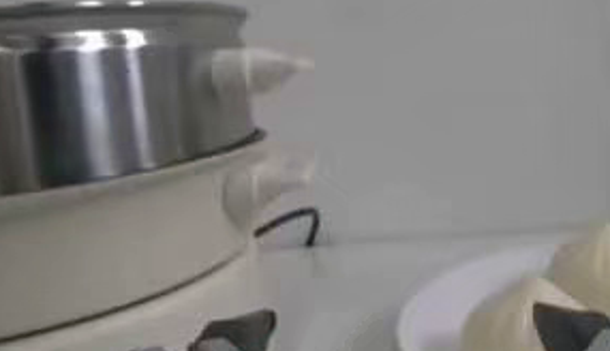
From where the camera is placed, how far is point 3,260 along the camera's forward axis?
281 mm

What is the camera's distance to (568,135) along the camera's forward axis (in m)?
0.653

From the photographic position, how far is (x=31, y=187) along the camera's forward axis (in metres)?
0.278

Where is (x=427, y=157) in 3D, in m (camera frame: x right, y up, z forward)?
(0.119, 0.017, 0.671)

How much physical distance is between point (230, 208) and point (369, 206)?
348 mm

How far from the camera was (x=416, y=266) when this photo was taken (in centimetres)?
60.8

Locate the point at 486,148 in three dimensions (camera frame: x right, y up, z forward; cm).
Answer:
(17.6, 2.6, 66.4)

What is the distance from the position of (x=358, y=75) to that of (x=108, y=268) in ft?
1.349

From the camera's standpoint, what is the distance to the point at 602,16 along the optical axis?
635 mm

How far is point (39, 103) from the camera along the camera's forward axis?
0.917 feet

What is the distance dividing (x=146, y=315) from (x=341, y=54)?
0.406 meters

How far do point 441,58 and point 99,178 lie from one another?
1.432 ft

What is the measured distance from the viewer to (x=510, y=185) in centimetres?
66.5

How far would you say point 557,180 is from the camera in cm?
65.9

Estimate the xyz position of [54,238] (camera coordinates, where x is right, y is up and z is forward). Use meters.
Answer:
(-0.097, -0.025, 0.288)

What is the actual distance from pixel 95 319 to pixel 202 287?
0.052 m

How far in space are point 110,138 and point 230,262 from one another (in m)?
0.096

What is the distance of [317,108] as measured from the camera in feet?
2.216
